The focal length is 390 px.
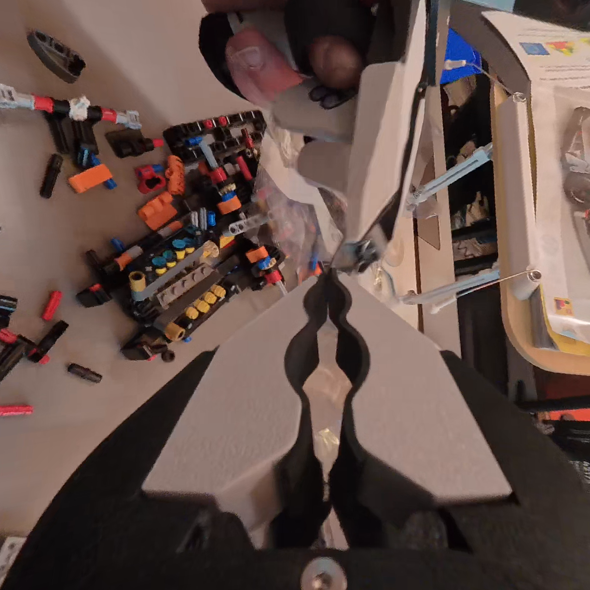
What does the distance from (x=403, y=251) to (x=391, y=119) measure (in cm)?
37.7

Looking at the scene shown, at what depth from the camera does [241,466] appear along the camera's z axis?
6.7 cm

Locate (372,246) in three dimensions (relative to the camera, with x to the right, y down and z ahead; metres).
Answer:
(0.033, -0.020, 0.159)

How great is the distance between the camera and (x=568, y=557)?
0.166ft

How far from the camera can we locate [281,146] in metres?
0.289

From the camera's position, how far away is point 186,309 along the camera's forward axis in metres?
0.233

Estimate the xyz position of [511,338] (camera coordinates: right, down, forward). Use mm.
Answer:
(193, 38, 326)

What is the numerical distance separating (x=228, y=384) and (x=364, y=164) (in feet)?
0.325

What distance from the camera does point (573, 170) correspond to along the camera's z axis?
0.350 meters

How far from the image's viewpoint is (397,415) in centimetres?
7.5

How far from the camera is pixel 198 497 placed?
0.063m

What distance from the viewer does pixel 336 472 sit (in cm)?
32.8

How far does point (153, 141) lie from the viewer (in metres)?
0.262

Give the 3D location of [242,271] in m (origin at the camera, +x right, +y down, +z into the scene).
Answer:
(-0.038, -0.017, 0.300)
